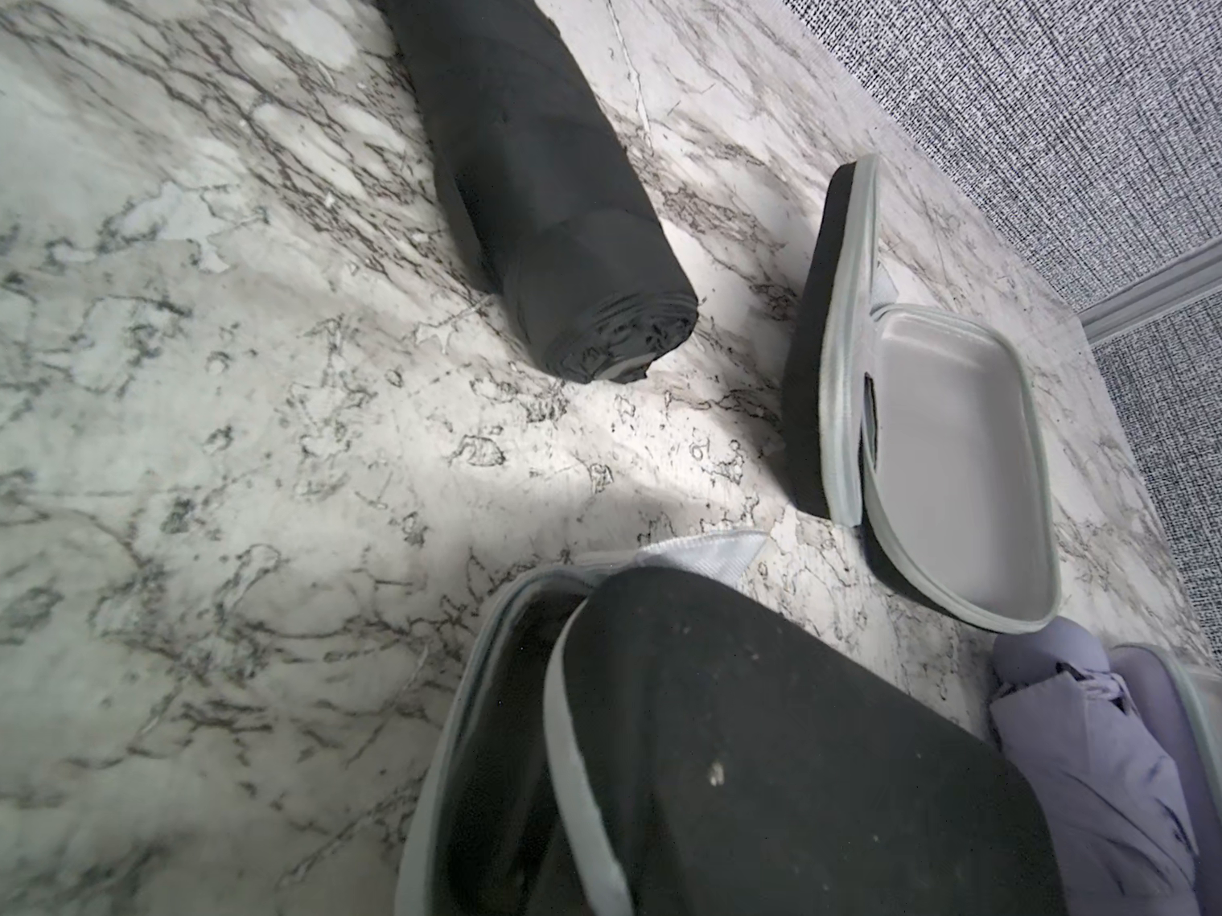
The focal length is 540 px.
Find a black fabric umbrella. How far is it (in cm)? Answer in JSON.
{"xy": [556, 226], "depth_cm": 14.0}
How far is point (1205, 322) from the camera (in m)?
0.634
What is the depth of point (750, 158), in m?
0.280
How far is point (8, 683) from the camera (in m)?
0.082
